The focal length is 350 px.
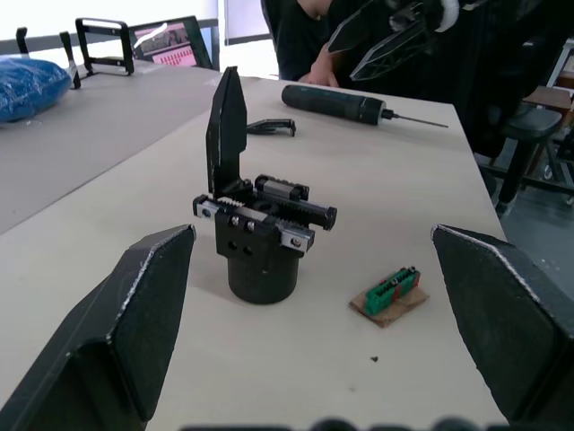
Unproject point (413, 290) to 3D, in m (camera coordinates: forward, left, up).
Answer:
(0.246, -0.088, -0.055)

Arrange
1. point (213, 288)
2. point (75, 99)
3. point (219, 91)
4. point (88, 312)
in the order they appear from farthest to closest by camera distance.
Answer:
point (75, 99) → point (213, 288) → point (219, 91) → point (88, 312)

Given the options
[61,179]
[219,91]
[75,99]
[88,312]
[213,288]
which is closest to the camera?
[88,312]

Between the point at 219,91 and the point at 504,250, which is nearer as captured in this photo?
the point at 504,250

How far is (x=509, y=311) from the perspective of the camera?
0.069 metres

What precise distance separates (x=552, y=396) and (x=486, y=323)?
17 mm

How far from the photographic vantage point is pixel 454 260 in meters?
0.089

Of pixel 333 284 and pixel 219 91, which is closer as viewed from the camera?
pixel 219 91

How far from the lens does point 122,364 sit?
0.061 meters

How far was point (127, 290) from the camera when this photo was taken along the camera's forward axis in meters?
0.066

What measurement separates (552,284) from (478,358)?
0.025 m

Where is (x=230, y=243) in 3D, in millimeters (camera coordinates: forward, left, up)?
(210, 33, -19)

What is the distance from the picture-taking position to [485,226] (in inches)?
12.86

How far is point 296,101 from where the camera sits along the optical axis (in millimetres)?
593

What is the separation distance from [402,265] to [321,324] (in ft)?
0.294

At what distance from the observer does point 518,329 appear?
0.067m

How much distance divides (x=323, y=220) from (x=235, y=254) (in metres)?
0.056

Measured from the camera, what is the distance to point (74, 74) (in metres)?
0.591

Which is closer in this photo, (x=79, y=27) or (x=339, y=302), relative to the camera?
(x=339, y=302)

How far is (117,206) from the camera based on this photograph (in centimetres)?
33.1

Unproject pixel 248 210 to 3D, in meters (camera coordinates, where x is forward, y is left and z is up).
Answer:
(0.208, 0.022, 0.001)

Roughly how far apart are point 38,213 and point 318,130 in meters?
0.359

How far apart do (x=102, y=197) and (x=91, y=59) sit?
1.684 feet
